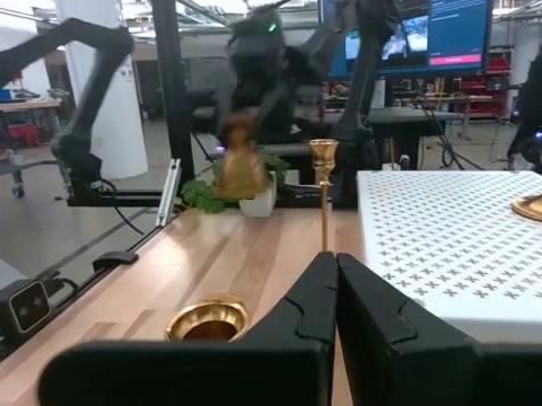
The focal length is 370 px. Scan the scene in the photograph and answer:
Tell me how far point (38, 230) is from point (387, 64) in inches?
111.68

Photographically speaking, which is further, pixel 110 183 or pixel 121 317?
pixel 110 183

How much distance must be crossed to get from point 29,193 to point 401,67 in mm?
3990

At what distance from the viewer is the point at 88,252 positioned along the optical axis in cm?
247.0

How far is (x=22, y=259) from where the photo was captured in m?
2.419

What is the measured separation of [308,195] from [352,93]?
221mm

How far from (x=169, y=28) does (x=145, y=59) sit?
3.880 meters

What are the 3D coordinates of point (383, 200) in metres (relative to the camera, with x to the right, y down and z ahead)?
(0.112, -0.003, 0.355)

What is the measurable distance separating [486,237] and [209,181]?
52.7 cm

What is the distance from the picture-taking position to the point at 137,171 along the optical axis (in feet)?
12.302

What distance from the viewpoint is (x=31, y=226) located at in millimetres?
2976

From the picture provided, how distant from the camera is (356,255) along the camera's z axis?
540 millimetres

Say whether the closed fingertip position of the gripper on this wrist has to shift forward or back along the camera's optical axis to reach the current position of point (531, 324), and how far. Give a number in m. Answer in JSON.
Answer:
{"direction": "forward", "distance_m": 0.060}

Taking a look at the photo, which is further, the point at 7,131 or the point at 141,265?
the point at 7,131

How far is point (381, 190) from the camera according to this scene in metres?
0.383

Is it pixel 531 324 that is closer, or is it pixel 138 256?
pixel 531 324

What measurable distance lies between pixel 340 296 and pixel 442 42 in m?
1.047

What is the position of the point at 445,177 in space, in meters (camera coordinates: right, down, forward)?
(0.207, -0.030, 0.418)

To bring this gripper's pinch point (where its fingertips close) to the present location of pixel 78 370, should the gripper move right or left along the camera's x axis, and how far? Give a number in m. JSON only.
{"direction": "left", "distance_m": 0.038}

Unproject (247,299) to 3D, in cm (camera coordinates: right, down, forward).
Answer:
(-2.7, 11.7, 44.6)

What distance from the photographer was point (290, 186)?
31.40 inches

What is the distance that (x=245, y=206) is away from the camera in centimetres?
70.0

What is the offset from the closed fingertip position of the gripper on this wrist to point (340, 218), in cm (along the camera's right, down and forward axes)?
(11.3, 1.0, 58.1)

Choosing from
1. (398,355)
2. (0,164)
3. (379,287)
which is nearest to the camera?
(398,355)

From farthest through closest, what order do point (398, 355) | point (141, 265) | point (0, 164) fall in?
1. point (0, 164)
2. point (141, 265)
3. point (398, 355)

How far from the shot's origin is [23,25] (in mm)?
4410

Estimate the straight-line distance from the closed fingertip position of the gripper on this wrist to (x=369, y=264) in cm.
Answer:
13.5
